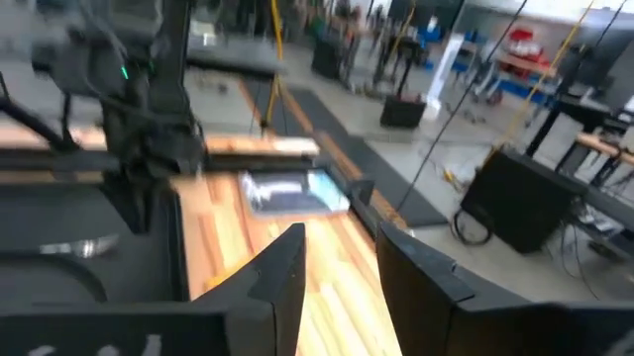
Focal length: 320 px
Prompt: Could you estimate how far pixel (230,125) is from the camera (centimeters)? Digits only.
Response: 284.3

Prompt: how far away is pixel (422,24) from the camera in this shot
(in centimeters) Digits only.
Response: 448.2

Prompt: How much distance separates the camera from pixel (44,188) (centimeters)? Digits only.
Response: 54.3

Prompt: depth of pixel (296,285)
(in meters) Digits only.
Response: 0.080

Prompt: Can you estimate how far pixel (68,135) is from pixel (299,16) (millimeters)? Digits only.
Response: 5252

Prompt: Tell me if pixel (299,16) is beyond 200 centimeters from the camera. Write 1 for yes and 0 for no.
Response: 1

